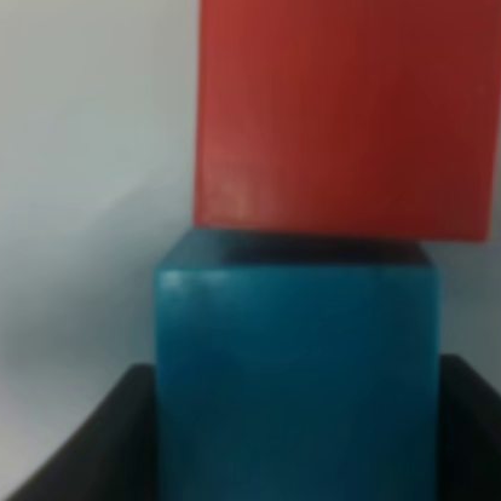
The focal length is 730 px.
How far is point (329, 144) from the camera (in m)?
0.101
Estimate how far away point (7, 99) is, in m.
0.137
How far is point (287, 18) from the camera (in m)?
0.100
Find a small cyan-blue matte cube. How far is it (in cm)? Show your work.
Pixel: (297, 344)
Edges: (156, 364), (438, 364)
Size in pixels = 438 - 156 = 282 px
Real size: about 4.1 cm
Depth = focal length * real size / size in pixels = 730 * 4.1 / 282 = 10.6 cm
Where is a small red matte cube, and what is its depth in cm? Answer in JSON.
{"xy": [351, 79], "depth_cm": 10.0}
